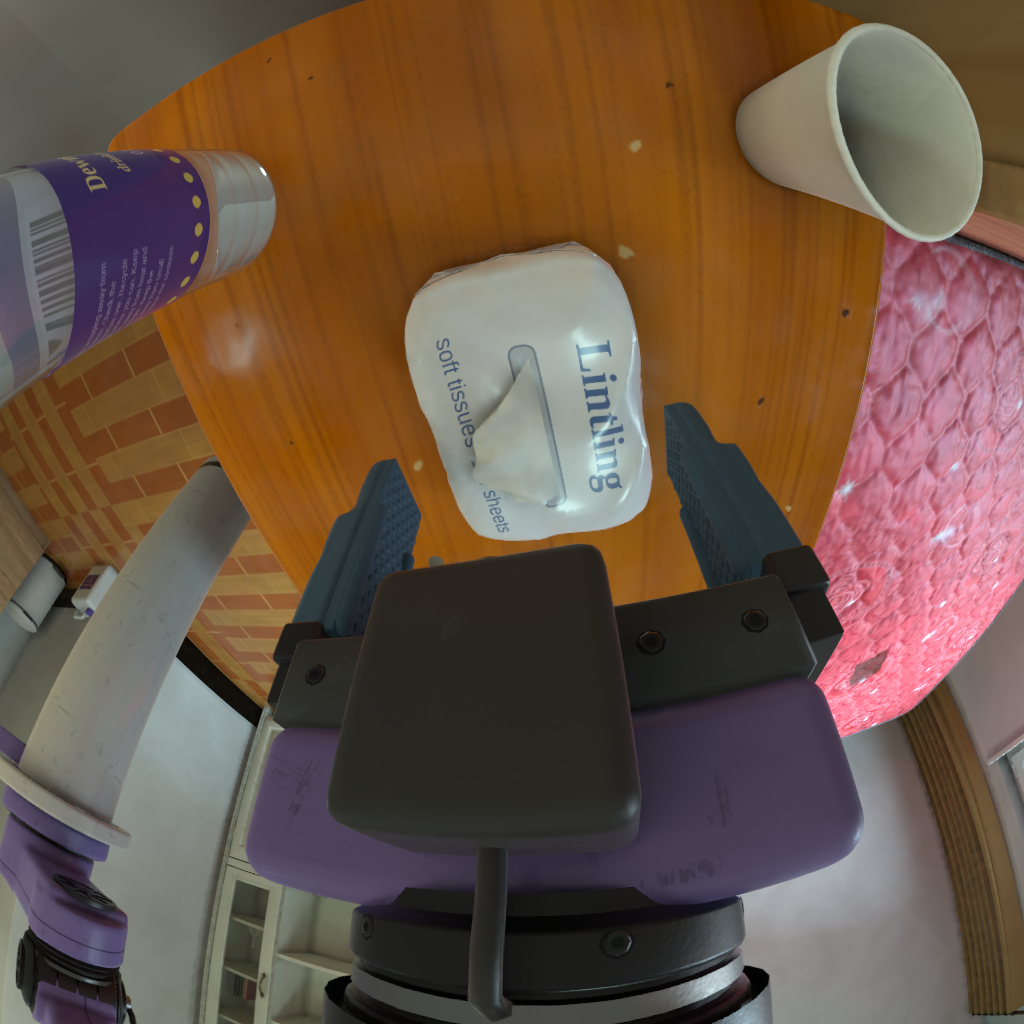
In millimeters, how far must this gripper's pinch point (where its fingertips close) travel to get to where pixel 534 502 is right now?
33

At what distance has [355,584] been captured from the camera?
0.360 feet

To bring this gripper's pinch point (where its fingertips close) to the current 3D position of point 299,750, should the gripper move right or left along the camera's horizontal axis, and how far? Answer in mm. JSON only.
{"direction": "left", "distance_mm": 44}

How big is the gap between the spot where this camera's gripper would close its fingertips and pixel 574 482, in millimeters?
32

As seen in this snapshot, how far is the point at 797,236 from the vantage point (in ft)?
0.499

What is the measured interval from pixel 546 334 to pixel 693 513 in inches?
3.03

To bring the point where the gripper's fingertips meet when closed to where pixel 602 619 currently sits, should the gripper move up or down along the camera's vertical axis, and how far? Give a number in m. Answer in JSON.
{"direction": "down", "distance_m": 0.029}

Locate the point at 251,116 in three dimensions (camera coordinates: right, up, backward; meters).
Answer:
(-0.116, 0.175, -0.117)

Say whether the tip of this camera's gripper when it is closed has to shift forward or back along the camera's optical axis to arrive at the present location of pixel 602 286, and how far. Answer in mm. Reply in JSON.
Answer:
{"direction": "back", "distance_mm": 24}

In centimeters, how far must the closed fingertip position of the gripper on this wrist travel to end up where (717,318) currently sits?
12.0

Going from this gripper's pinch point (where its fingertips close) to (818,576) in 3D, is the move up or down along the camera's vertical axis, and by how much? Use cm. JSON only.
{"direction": "down", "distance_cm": 3.0}

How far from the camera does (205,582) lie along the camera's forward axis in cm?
46.7

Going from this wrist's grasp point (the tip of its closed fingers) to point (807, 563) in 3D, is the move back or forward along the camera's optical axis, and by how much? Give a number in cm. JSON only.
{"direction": "back", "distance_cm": 8.0}

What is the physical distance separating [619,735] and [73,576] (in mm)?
2782

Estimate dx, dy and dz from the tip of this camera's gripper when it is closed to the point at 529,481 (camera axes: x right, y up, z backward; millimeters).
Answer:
(-1, -5, -19)

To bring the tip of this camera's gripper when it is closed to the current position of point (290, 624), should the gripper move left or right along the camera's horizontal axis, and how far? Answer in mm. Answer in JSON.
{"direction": "left", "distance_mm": 63}

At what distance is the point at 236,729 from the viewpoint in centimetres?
195.4

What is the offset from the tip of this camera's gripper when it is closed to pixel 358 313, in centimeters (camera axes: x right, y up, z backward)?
(-7.9, 7.5, -2.8)

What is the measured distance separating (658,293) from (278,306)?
0.590 feet

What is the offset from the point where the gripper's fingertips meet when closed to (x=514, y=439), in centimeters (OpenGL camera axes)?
(-0.7, 1.0, -1.0)
